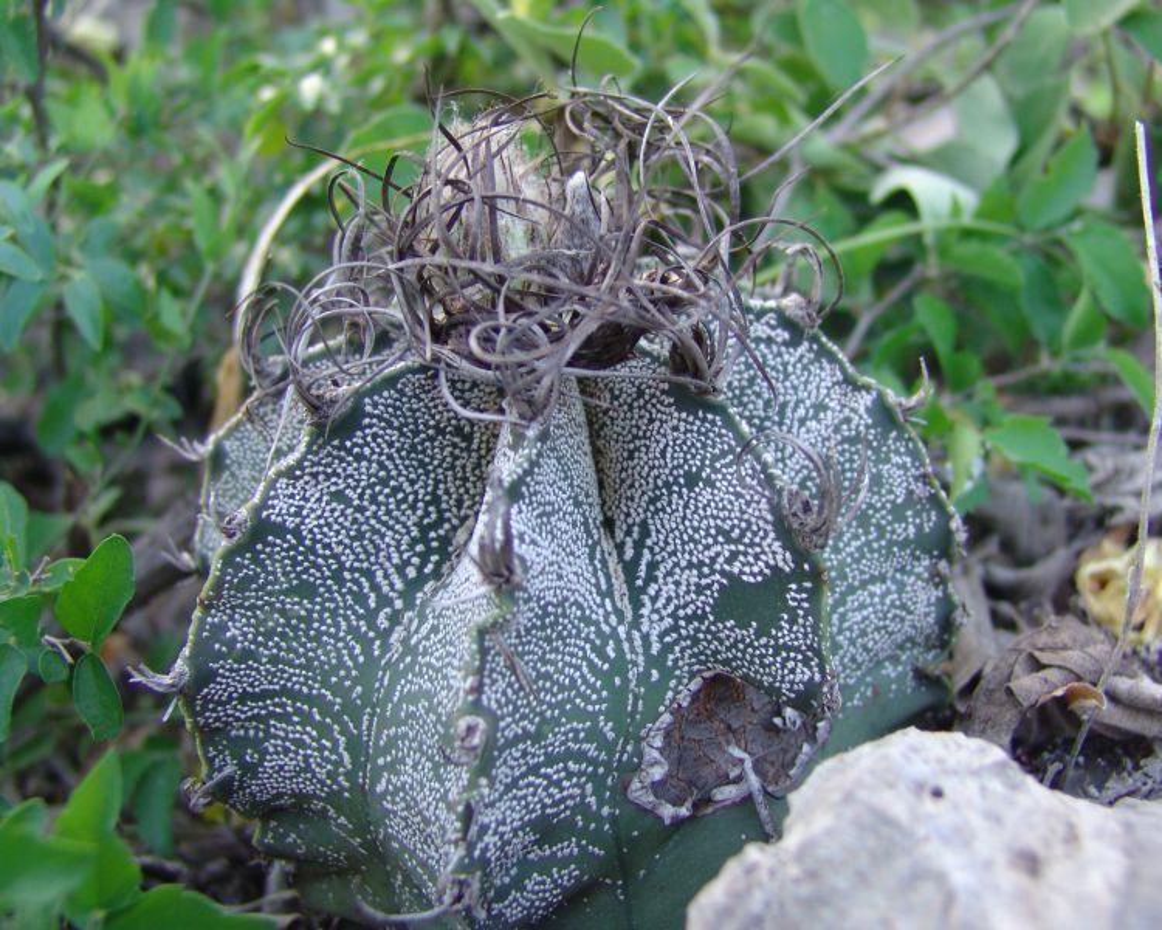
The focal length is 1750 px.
the depth at the brown scab on cactus?
[A] 1227 millimetres
[B] 310 millimetres
[C] 776 millimetres
[D] 491 millimetres
Answer: B
Is distance camera to the spot at (657, 453) smaller than 200 millimetres?
[A] No
[B] Yes
Answer: A
How far does the green leaf seen at (182, 913) lie from the point of view of this shot?
[A] 530 millimetres
[B] 1943 millimetres
[C] 277 millimetres
[D] 1015 millimetres
Answer: C
From where the camera is, is the spot at (20, 200) the more distant one compared to the spot at (718, 504)?
[A] No
[B] Yes
Answer: B
Looking at this photo, what's the depth of the spot at (543, 786)?
[A] 292 millimetres
[B] 137 millimetres
Answer: A
